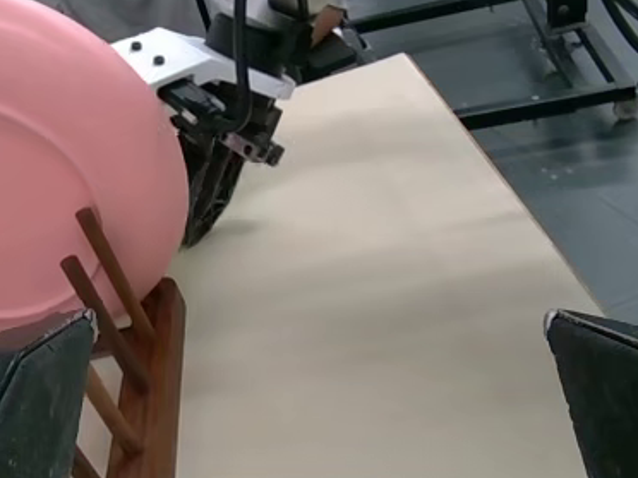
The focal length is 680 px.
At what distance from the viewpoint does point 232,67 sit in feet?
1.226

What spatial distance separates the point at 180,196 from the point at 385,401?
0.144 metres

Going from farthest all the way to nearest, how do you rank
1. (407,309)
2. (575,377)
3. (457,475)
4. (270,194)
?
(270,194), (407,309), (457,475), (575,377)

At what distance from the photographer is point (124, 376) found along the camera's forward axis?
328 millimetres

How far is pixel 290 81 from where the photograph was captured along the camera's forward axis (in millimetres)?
397

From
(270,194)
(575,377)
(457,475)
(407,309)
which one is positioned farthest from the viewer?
(270,194)

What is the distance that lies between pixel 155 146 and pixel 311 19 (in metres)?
0.129

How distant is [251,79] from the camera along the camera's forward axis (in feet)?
1.237

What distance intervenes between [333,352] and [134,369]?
99 mm

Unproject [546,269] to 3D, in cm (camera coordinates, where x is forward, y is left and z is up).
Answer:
(35.2, -11.5, -1.6)

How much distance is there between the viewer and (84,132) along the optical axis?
0.304 m

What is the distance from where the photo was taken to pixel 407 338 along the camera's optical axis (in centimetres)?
33.5

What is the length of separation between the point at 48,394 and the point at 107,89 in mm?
245

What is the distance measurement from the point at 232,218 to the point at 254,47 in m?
0.127

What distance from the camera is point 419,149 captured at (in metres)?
0.480

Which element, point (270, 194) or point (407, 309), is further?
point (270, 194)

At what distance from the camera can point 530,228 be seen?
38.1 cm

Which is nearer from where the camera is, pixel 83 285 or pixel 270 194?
pixel 83 285

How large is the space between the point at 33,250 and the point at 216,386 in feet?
0.381

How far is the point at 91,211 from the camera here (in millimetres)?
317

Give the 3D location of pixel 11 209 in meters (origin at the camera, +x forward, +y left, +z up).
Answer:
(0.321, 0.150, 0.014)

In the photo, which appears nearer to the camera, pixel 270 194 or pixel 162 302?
pixel 162 302

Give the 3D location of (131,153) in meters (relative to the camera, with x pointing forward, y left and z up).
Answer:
(0.315, 0.088, 0.040)
